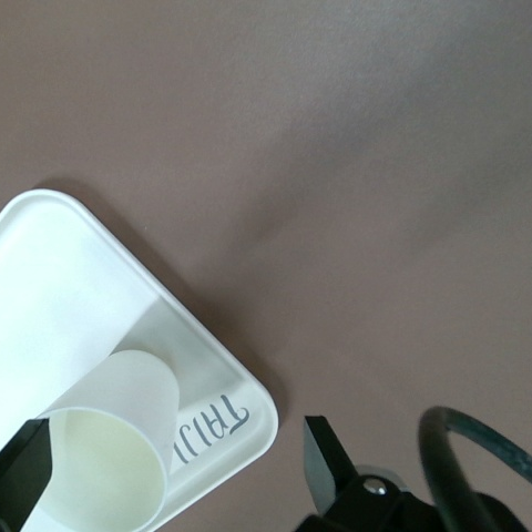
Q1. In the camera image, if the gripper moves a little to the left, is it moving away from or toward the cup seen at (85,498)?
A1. Toward

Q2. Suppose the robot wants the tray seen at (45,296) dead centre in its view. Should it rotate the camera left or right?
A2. Left

